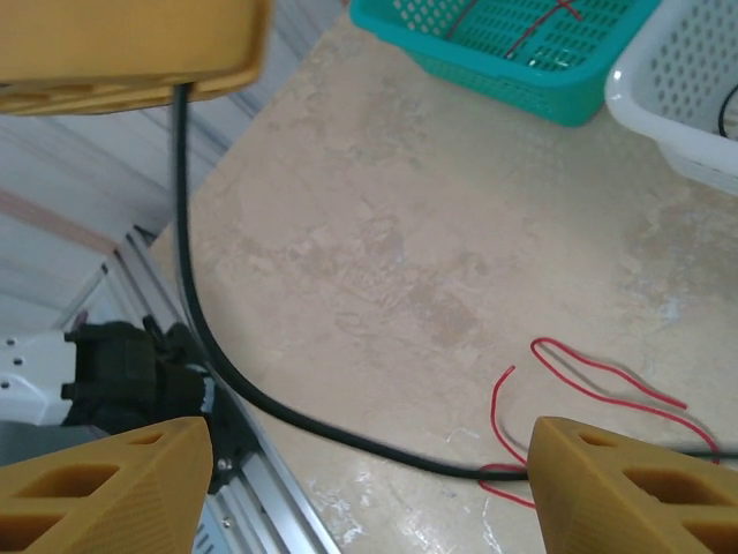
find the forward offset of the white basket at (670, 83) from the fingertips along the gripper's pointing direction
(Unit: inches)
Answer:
10.5 in.
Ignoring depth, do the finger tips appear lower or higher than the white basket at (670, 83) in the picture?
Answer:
Lower.
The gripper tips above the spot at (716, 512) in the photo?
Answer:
Yes.
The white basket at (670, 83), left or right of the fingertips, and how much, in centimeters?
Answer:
Right 20.3 cm.
